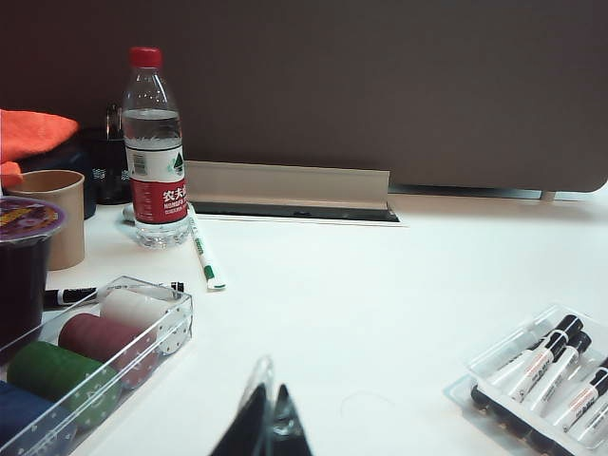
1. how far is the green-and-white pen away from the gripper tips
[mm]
The green-and-white pen is 368 mm away.
